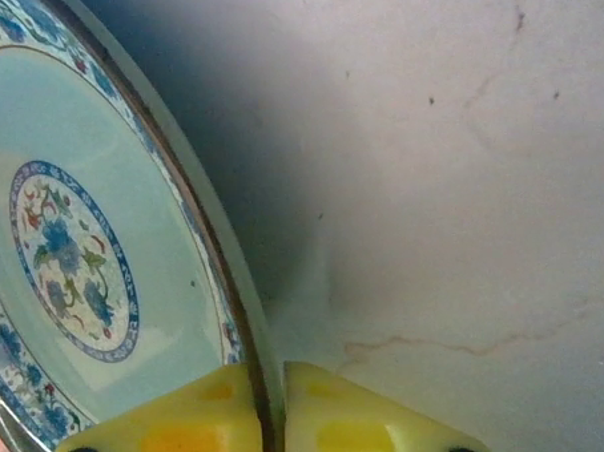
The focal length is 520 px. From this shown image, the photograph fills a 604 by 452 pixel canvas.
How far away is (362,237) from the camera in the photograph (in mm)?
76

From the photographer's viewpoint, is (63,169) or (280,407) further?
(63,169)

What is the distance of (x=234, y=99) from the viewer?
0.263 ft

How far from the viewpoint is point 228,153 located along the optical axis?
0.280 ft

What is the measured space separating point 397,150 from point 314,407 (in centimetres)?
3.8

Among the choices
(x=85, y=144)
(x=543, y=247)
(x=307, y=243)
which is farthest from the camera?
(x=85, y=144)

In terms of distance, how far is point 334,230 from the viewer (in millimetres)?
79

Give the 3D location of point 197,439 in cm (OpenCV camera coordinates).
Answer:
(-1.4, 2.9, 7.2)

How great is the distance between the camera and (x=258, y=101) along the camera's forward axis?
0.255ft

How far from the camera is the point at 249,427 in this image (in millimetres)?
69

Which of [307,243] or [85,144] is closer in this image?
[307,243]

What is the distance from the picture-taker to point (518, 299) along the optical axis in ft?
0.218

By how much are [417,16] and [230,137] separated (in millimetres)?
35

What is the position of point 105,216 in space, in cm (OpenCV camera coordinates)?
(-4.2, -0.2, 10.8)

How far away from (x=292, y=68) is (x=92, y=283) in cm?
7.8

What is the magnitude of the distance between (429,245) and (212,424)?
0.038 meters

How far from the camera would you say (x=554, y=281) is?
63mm

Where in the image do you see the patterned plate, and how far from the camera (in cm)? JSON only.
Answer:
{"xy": [56, 246], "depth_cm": 12.6}
